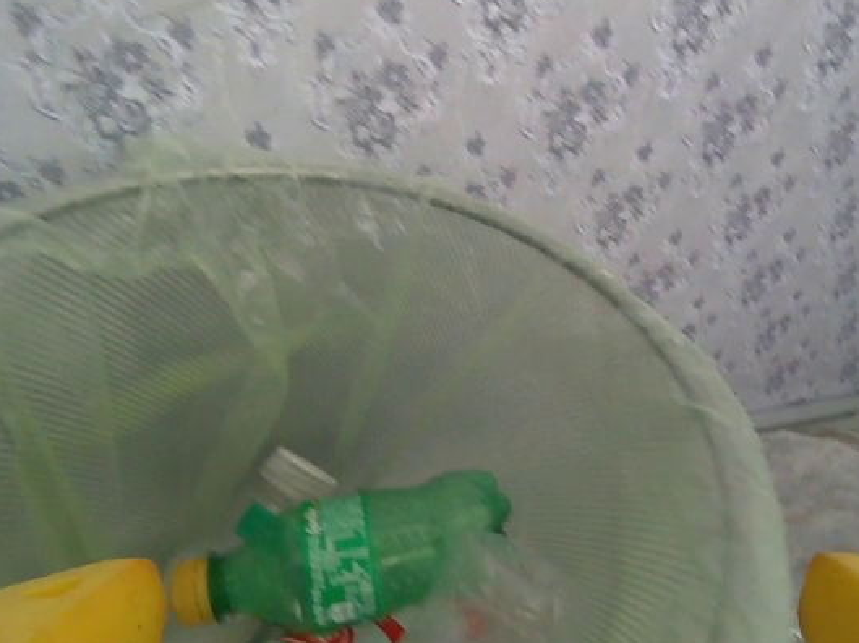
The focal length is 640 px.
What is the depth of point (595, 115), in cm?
36.8
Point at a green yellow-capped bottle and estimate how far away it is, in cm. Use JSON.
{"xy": [326, 564], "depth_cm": 28.4}
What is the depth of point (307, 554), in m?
0.287
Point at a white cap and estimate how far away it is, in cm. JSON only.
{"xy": [290, 475], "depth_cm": 35.1}
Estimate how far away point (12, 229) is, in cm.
21.1
